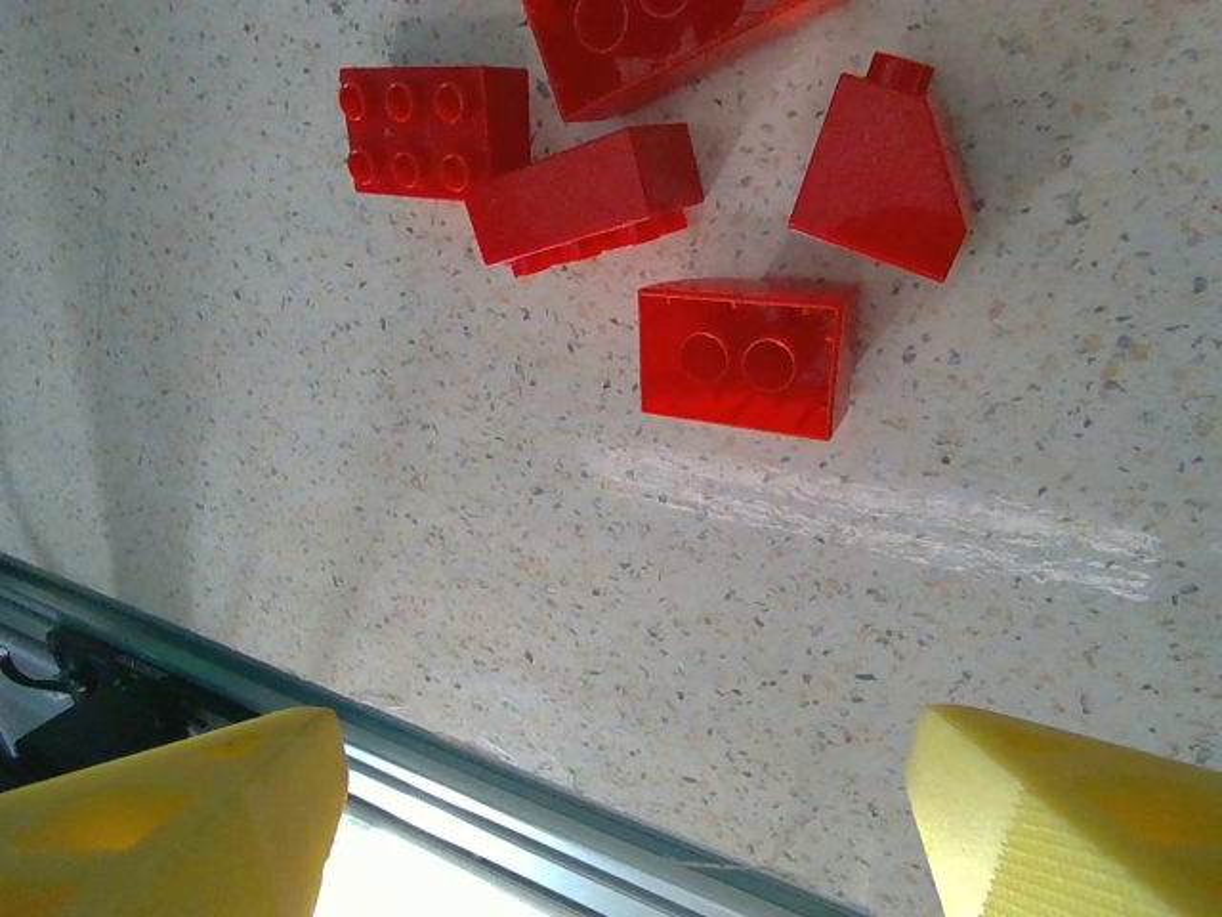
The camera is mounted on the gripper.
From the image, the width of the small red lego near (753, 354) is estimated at 3.3 cm.
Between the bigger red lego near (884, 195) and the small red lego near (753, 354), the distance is 4.6 cm.
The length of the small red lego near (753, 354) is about 4.9 cm.
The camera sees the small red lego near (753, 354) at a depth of 17.2 cm.
